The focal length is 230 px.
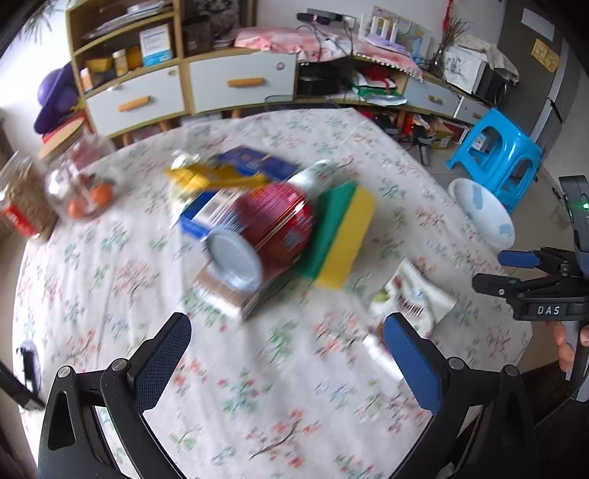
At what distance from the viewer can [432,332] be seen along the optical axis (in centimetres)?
19.2

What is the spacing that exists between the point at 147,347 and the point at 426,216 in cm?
33.9

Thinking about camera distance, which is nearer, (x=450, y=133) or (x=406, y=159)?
(x=406, y=159)

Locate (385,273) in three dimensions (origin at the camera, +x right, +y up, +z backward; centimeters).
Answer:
(9.7, -3.6, -23.1)

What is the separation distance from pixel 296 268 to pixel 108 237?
0.785 feet

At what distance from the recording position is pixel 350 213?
0.172 m

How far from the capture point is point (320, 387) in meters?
0.160

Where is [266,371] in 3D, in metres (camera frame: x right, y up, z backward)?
(-0.022, -0.107, -0.164)

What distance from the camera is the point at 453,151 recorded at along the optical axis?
1140 mm

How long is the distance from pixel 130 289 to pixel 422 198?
401mm

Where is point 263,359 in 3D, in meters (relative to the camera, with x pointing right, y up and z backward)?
(-0.025, -0.099, -0.170)

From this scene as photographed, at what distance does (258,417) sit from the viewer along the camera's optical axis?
0.139 meters

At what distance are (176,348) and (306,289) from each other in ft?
0.471

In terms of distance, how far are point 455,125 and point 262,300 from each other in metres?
1.619

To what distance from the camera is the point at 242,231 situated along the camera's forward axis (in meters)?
0.144

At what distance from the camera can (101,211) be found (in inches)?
9.45

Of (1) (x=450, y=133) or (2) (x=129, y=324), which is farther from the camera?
(1) (x=450, y=133)

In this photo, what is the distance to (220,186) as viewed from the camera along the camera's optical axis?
0.577 ft

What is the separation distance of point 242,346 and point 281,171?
7.72 inches

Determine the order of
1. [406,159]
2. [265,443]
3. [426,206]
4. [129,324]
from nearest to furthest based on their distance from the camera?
[265,443] → [129,324] → [426,206] → [406,159]

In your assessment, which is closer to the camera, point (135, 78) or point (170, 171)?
point (170, 171)

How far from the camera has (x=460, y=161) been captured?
0.925 m

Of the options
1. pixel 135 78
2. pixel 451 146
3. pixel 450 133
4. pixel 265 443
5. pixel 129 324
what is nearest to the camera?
pixel 265 443
